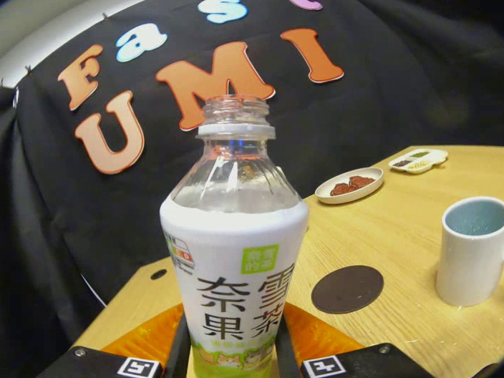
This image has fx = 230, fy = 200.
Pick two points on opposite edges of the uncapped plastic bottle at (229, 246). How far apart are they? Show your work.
True span ~ 5.1 cm
Edge pixels: (172, 260), (306, 228)
Apparent span = sqrt((306 - 172)**2 + (260 - 228)**2) = 138 px
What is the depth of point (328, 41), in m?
0.638
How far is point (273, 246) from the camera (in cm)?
7.5
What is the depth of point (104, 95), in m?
0.692
